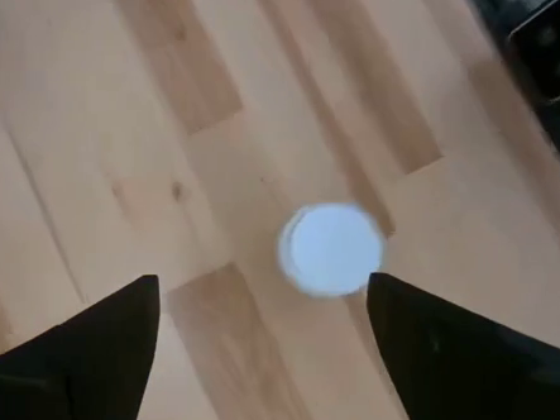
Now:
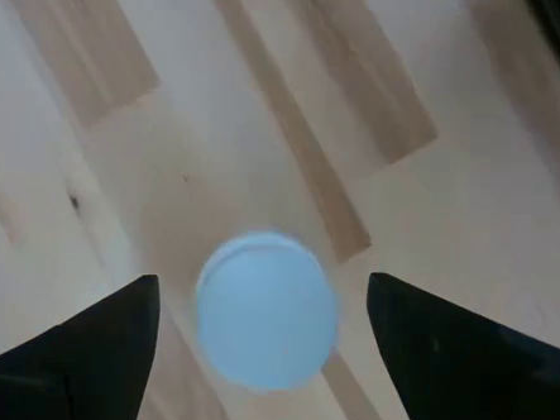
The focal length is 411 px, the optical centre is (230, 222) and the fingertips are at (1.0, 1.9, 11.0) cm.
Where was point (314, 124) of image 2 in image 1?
[354, 144]
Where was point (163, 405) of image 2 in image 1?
[234, 348]
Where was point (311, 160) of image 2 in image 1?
[352, 169]
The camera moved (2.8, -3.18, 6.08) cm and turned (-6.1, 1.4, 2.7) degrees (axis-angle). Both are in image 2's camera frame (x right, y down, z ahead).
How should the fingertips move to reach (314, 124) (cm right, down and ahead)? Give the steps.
In image 1: (354, 144)
Lens distortion: small
Corrected for the turn = (354, 144) rotated by (6.1, -1.4, -2.7) degrees = (341, 93)
Parallax in y = 93 - 124 = -31 px
Pixels from centre = 93 - 222 = -129 px
Depth = (focal length × move down - pixels from centre × move ahead) / parallax = (411 × (-3.18) - (-129) × 6.08) / (-31) = (-1306.98 - (-784.32)) / (-31) = -522.66 / (-31) = 16.9 cm
Right of the camera = (x - centre x) × depth / focal length = (314 - 230) × 16.9 / 411 = 3.5 cm
Down from the camera = (y - centre y) × depth / focal length = (124 - 222) × 16.9 / 411 = -4.0 cm
From the fingertips = (right, down, depth) - fingertips = (3.5, -4.0, 16.9) - (1.0, 1.9, 11.0) = (2.5, -5.9, 5.9) cm
Between the fingers? no
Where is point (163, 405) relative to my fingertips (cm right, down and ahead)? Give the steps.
In image 1: (234, 348)
Lens distortion: small
Corrected for the turn = (234, 348) rotated by (6.1, -1.4, -2.7) degrees = (229, 301)
Parallax in y = 301 - 405 = -104 px
Pixels from centre = 301 - 222 = 79 px
Depth = (focal length × move down - pixels from centre × move ahead) / parallax = (411 × (-3.18) - 79 × 6.08) / (-104) = (-1306.98 - 480.32) / (-104) = -1787.3 / (-104) = 17.2 cm
Right of the camera = (x - centre x) × depth / focal length = (163 - 230) × 17.2 / 411 = -2.8 cm
Down from the camera = (y - centre y) × depth / focal length = (405 - 222) × 17.2 / 411 = 7.7 cm
From the fingertips = (right, down, depth) - fingertips = (-2.8, 7.7, 17.2) - (1.0, 1.9, 11.0) = (-3.8, 5.8, 6.2) cm
Between the fingers? no
